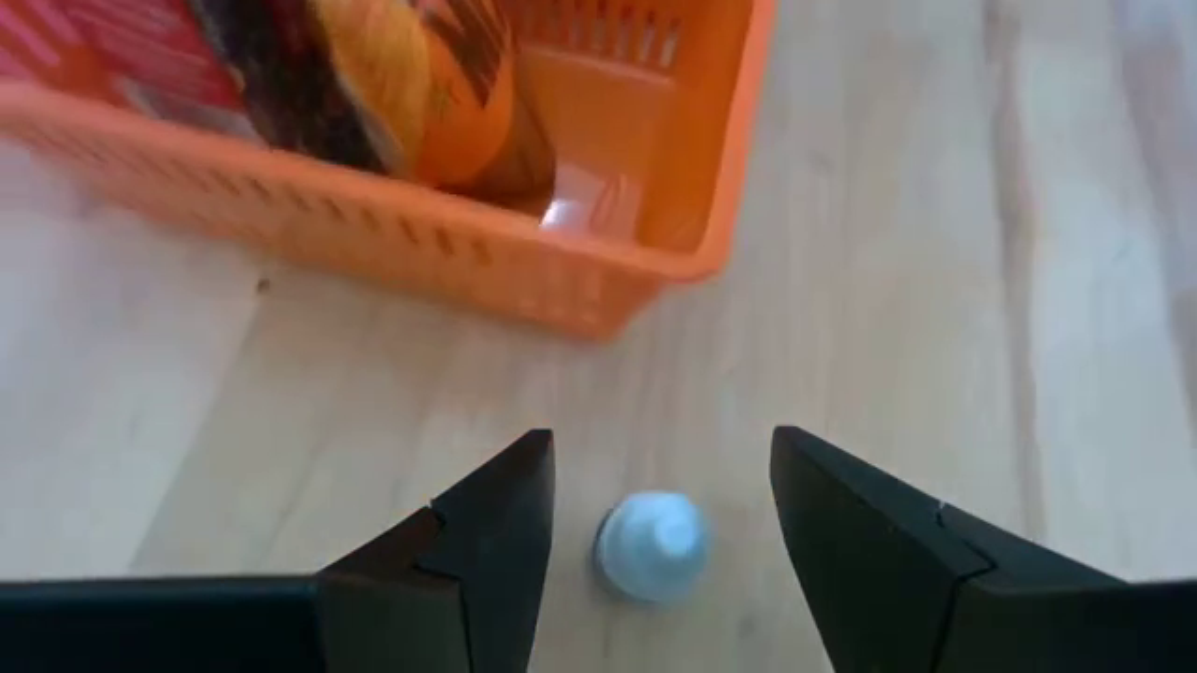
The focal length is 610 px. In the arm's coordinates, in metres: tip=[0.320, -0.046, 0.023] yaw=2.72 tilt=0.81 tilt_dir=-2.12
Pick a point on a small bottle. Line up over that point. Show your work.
Small bottle: pixel (649, 548)
Going straight down, the gripper lands at: (634, 482)
Error right in the picture ≈ 0.001 m
Error up in the picture ≈ -0.016 m
Picture right, in the arm's axes = (cos(yaw), sin(yaw)) = (cos(2.72), sin(2.72)) = (-0.912, 0.409)
Picture up, in the arm's axes = (-sin(yaw), cos(yaw)) = (-0.409, -0.912)
Move = error right · picture right + error up · picture up = 0.001 · (-0.912, 0.409) + (-0.016) · (-0.409, -0.912) = (0.006, 0.015) m
New position = tip + move = (0.320, -0.046) + (0.006, 0.015) = (0.326, -0.031) m
Length of the move = √(0.006² + 0.015²) = 0.016 m
Already lined up (within 0.02 m)? 0.016 < 0.02, so yes
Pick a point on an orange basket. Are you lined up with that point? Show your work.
Orange basket: pixel (618, 281)
Going straight down, the gripper lands at: (634, 482)
Error right in the picture ≈ -0.009 m
Error up in the picture ≈ 0.023 m
Picture right, in the arm's axes = (cos(yaw), sin(yaw)) = (cos(2.72), sin(2.72)) = (-0.912, 0.409)
Picture up, in the arm's axes = (-sin(yaw), cos(yaw)) = (-0.409, -0.912)
Move = error right · picture right + error up · picture up = -0.009 · (-0.912, 0.409) + 0.023 · (-0.409, -0.912) = (-0.001, -0.025) m
New position = tip + move = (0.320, -0.046) + (-0.001, -0.025) = (0.319, -0.071) m
Length of the move = √((-0.001)² + (-0.025)²) = 0.025 m
Lined up (within 0.02 m)? 0.025 ≥ 0.02, so no
